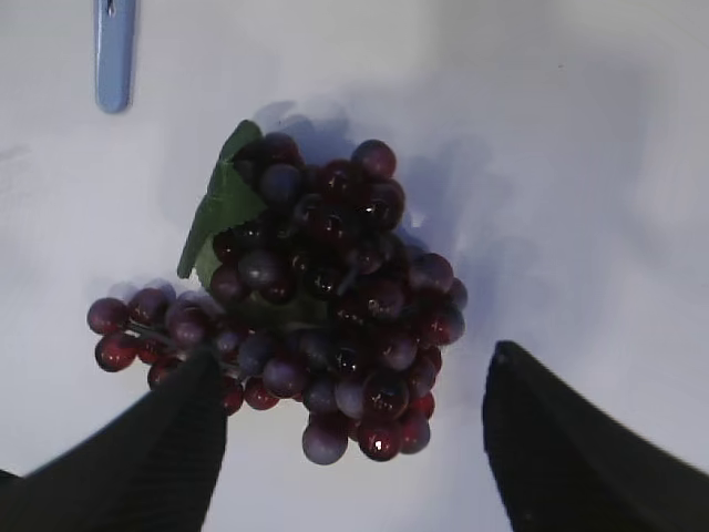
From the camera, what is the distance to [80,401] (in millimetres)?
286

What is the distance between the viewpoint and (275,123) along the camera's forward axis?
270 mm

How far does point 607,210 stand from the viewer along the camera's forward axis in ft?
0.844

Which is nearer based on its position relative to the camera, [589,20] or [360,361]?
[360,361]

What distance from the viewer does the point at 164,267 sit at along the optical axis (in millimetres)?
278

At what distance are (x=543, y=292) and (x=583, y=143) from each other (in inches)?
2.85

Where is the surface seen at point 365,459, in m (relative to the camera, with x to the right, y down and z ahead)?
(0.004, 0.108, 0.274)

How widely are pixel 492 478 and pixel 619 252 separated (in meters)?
0.126

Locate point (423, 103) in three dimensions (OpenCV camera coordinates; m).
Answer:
(0.032, -0.068, 0.263)

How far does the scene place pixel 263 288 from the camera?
8.88 inches

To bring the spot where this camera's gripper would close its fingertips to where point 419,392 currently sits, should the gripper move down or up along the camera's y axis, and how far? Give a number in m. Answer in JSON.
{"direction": "down", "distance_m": 0.036}

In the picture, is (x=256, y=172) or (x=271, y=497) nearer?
(x=256, y=172)

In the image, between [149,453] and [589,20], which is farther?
[589,20]

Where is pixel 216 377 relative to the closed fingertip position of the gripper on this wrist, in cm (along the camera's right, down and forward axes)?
(-2.7, 0.1, -1.0)

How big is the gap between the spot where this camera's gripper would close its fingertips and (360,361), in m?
0.095

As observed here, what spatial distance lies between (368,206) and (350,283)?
0.101ft

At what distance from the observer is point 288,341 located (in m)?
0.239

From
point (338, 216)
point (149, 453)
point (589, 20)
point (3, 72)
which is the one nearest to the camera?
point (149, 453)

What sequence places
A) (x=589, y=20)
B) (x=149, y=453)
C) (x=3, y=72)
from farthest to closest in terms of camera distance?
1. (x=3, y=72)
2. (x=589, y=20)
3. (x=149, y=453)

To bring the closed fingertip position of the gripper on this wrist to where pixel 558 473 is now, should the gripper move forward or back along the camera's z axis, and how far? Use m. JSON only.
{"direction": "back", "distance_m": 0.038}

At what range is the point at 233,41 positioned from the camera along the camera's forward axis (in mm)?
270

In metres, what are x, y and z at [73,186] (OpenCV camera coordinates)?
(-0.145, -0.030, 0.281)

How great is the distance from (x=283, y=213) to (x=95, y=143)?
0.123 meters

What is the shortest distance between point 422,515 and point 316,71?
227 mm

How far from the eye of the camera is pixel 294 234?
22.6cm

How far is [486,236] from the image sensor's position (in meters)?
0.263

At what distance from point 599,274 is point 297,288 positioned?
0.470 ft
